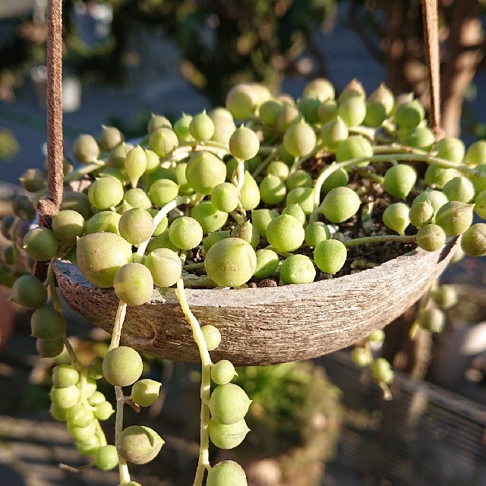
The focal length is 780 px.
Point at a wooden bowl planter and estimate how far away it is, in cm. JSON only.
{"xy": [265, 312], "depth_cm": 20.9}
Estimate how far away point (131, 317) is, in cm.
21.7
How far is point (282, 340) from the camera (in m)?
0.223
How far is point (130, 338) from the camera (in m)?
0.226
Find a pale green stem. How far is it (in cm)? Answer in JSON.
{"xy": [203, 386], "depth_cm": 20.4}
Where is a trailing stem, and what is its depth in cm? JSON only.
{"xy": [120, 392], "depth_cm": 20.5}
